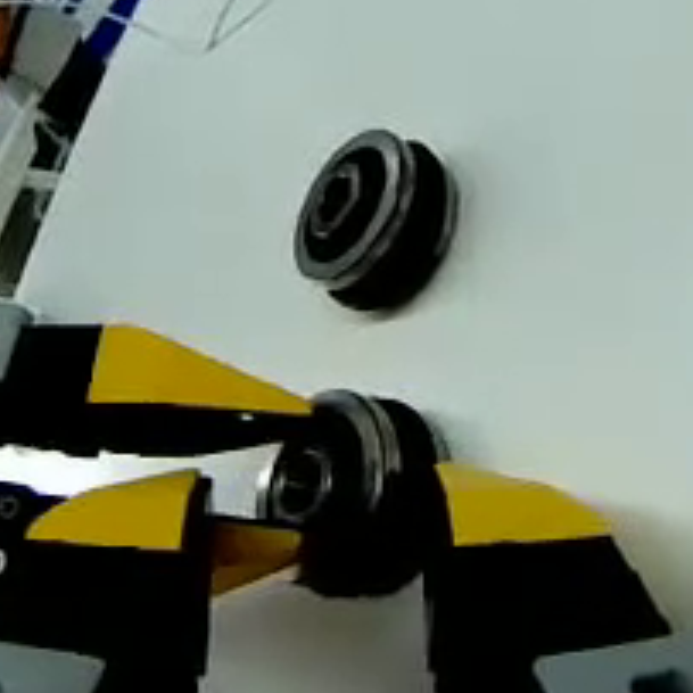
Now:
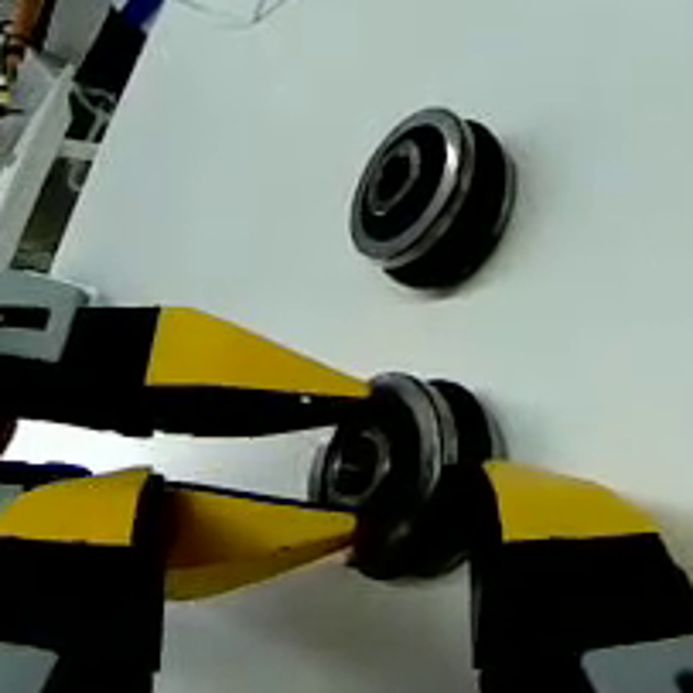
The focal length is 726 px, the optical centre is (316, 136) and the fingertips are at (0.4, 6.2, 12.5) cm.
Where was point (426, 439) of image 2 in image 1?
[369, 454]
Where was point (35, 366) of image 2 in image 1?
out of view
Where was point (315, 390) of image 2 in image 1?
[257, 408]
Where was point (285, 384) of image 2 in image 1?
[227, 401]
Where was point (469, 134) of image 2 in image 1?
[409, 155]
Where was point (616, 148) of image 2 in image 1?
[557, 164]
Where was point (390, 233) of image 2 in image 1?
[332, 255]
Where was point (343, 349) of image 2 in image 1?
[284, 367]
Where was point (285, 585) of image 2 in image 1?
[234, 602]
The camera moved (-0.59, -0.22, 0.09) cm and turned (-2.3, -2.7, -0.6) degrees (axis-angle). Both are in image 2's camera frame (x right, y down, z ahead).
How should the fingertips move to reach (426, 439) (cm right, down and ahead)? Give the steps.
Same point in image 1: (369, 454)
Lens distortion: too large to triangulate
Estimated depth ≈ 12.4 cm
Right of the camera ≈ 2.0 cm
Down from the camera ≈ 5.6 cm
Offset = (right, down, depth) - fingertips = (2.0, 5.6, 12.4) - (0.4, 6.2, 12.5) = (1.6, -0.6, -0.1) cm
Between the fingers? yes
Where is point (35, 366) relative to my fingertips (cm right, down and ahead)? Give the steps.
Same point in image 1: out of view, so can't triangulate
Estimated depth ≈ 14.9 cm
Right of the camera ≈ -6.3 cm
Down from the camera ≈ 5.2 cm
Offset = (right, down, depth) - fingertips = (-6.3, 5.2, 14.9) - (0.4, 6.2, 12.5) = (-6.7, -1.0, 2.4) cm
Between the fingers? no
